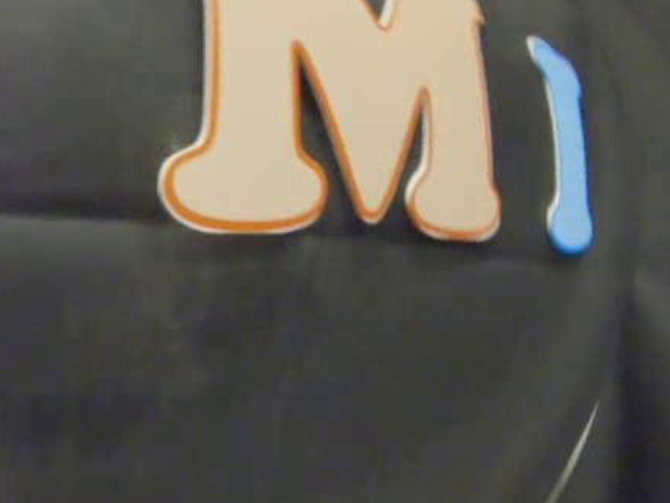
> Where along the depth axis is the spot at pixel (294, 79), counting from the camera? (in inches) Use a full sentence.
The camera is separated from the spot at pixel (294, 79) by 12.2 in.
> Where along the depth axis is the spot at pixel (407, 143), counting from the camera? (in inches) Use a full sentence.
The camera is separated from the spot at pixel (407, 143) by 14.7 in.
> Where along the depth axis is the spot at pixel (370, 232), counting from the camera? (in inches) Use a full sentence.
The camera is separated from the spot at pixel (370, 232) by 14.1 in.
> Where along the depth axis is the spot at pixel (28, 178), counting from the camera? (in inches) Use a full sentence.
The camera is separated from the spot at pixel (28, 178) by 8.9 in.
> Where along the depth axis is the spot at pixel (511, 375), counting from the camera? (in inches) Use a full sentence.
The camera is separated from the spot at pixel (511, 375) by 19.5 in.
